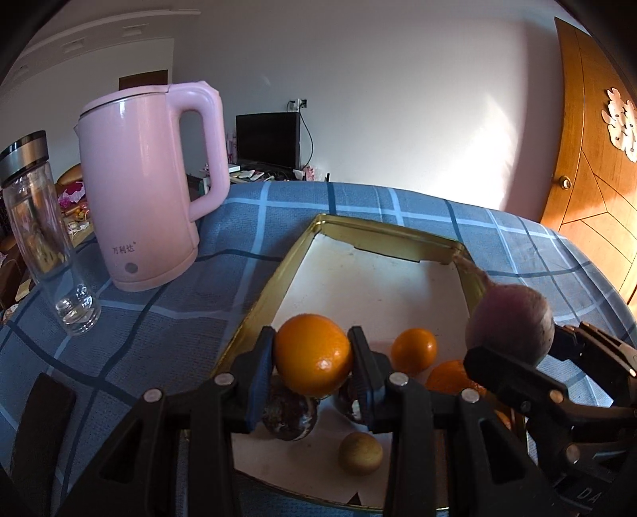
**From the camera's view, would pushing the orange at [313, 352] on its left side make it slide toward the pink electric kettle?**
no

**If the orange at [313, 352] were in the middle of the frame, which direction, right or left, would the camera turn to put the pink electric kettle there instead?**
left

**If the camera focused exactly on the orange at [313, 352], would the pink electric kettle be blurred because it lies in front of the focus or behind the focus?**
behind the focus

